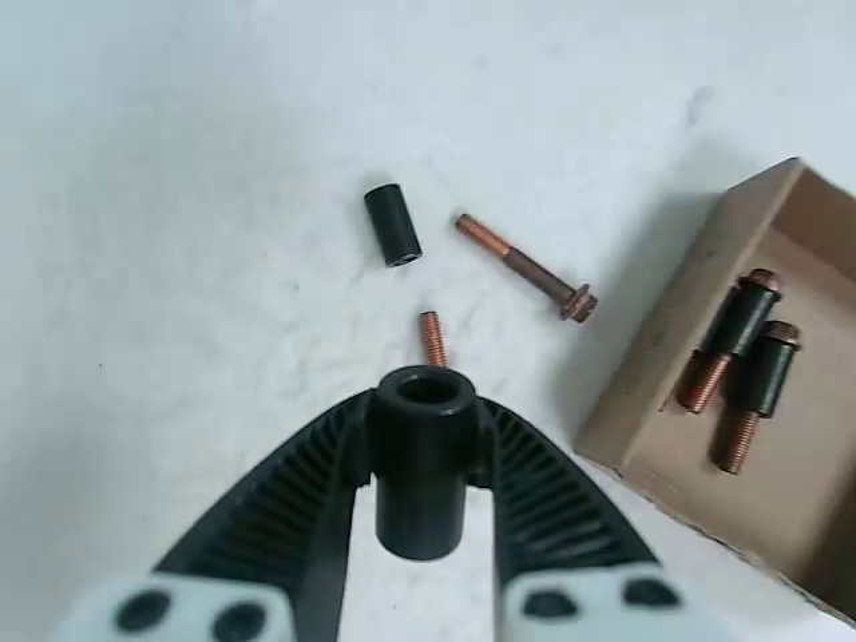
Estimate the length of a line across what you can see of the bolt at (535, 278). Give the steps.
Physical size ≈ 6.8 cm
Opposite edges: (463, 235), (590, 311)
Size in pixels = √((590 - 463)² + (311 - 235)²) = 148 px
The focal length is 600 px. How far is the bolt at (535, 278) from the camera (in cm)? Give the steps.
Distance = focal length · physical size / size in pixels = 600 · 6.8 / 148 = 27.6 cm
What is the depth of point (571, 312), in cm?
27.0
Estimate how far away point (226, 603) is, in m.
0.07
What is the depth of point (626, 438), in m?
0.24
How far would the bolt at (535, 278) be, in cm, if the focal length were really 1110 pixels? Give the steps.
Distance = focal length · physical size / size in pixels = 1110 · 6.8 / 148 = 51.0 cm
